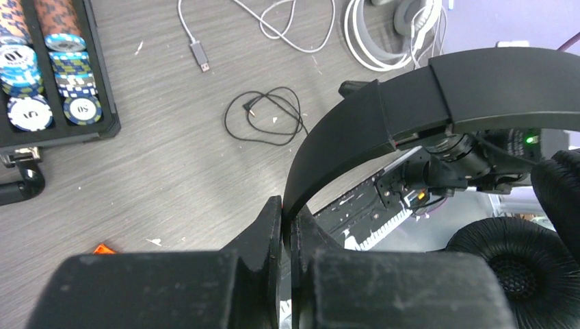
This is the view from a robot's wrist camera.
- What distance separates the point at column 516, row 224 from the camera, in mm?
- 162 millimeters
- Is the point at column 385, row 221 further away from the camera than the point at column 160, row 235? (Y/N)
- Y
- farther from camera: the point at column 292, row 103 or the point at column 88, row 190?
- the point at column 292, row 103
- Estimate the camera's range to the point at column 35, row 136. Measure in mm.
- 343 millimeters
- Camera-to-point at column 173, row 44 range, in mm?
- 468 millimeters
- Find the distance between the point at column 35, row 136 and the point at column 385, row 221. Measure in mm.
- 609 millimeters
